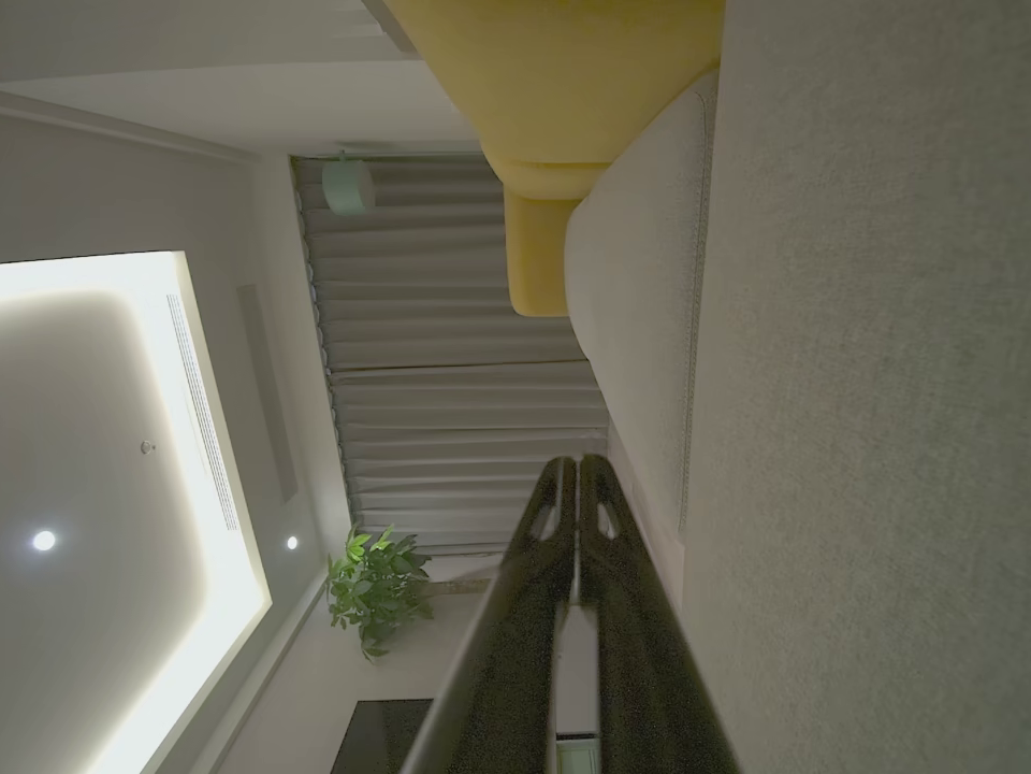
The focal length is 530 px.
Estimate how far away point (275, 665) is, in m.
3.213
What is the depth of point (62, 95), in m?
1.668
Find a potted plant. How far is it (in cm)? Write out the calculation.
Position in the image: (378, 578)
Edge pixels: (332, 621), (418, 553)
Size in pixels = √((418 − 332)² + (621 − 553)²) = 110 px
Physical size ≈ 68.7 cm
Distance = focal length × physical size ÷ size in pixels = 530 × 68.7 ÷ 110 = 331.0 cm
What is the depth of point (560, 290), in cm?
281.8
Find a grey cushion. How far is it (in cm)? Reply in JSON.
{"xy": [669, 154], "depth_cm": 58.2}
